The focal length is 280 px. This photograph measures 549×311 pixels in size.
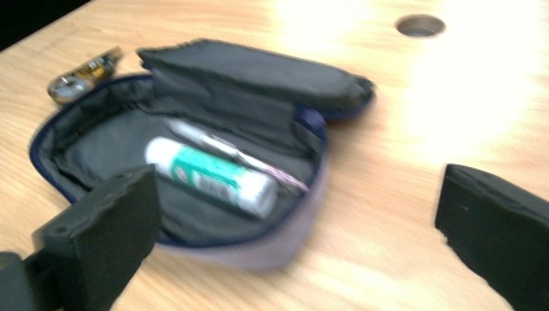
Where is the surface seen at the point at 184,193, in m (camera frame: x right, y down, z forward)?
(-0.062, 0.027, 0.197)

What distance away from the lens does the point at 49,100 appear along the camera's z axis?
0.323 metres

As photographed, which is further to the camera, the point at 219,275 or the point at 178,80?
the point at 178,80

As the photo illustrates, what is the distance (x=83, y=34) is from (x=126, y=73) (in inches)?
6.58

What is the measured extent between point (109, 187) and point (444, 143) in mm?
216

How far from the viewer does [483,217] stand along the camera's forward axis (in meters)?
0.068

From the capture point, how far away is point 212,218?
0.594 feet

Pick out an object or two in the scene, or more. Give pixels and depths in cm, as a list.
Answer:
- glue stick (211, 176): 17.9 cm
- case (91, 147): 23.6 cm

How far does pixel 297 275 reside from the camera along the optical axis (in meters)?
0.164

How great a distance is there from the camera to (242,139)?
225 millimetres

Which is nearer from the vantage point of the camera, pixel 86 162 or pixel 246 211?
pixel 246 211

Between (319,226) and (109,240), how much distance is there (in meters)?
0.138

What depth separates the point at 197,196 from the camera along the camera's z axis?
19.2cm

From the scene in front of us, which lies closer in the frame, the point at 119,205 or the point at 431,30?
the point at 119,205

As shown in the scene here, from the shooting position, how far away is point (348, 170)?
20.4 centimetres

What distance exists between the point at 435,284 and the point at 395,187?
0.062 meters

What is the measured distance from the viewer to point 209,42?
12.31 inches

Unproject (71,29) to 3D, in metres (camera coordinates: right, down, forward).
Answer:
(-0.322, -0.201, 0.444)
